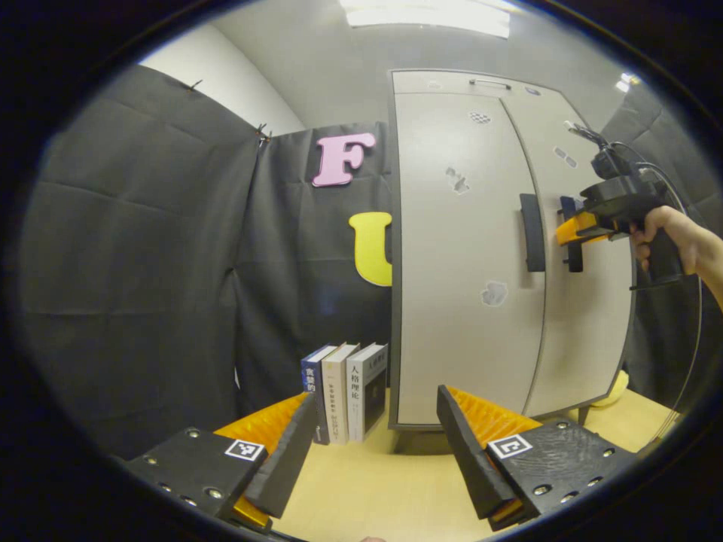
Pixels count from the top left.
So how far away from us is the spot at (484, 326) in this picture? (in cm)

approx. 36.6cm

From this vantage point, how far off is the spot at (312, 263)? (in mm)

approx. 964mm

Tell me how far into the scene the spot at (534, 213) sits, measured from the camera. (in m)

approx. 0.323m

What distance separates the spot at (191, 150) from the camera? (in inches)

approx. 26.7in

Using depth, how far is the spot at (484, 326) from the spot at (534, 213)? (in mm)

approx. 240mm

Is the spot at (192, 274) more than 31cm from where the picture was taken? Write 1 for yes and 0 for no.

1

